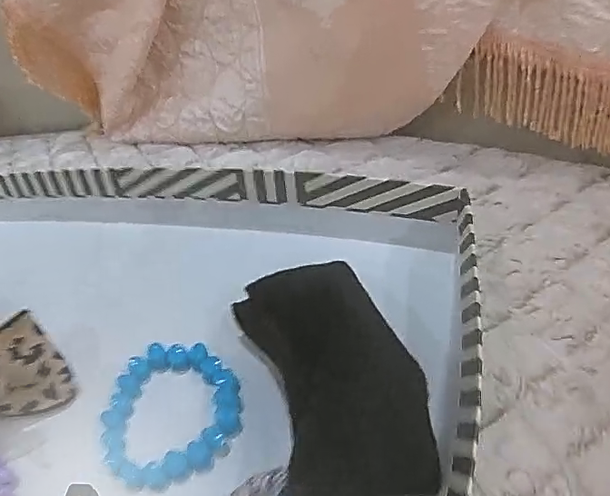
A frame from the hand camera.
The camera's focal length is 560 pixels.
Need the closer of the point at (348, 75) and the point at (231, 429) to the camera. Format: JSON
{"estimate": "point at (231, 429)"}

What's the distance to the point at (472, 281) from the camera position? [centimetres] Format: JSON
{"estimate_cm": 21.3}

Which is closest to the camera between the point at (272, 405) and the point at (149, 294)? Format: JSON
{"estimate": "point at (272, 405)"}

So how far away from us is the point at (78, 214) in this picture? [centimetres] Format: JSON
{"estimate_cm": 30.8}

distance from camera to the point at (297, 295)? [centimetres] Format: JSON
{"estimate_cm": 21.1}

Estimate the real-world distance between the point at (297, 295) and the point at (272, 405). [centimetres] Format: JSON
{"estimate_cm": 4.4}

